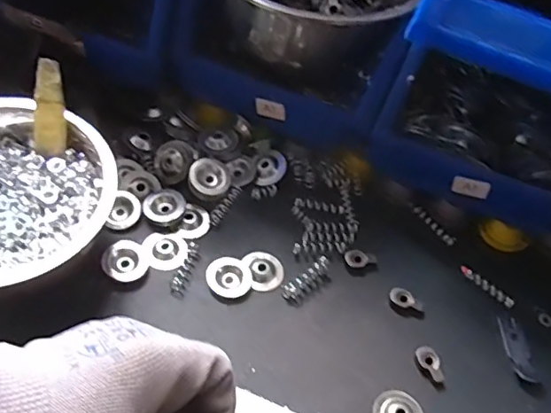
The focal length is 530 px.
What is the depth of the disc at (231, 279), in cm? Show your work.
Edges: (205, 279), (252, 279)
Actual size: about 4.2 cm
Size in the image = 252 - 205 = 47 px
Distance = focal length * actual size / size in the image = 530 * 4.2 / 47 = 47.4 cm
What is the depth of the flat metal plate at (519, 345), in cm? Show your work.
Edges: (504, 312), (529, 385)
Actual size: about 6.6 cm
Size in the image = sqrt((529 - 504)^2 + (385 - 312)^2) = 77 px
Distance = focal length * actual size / size in the image = 530 * 6.6 / 77 = 45.4 cm
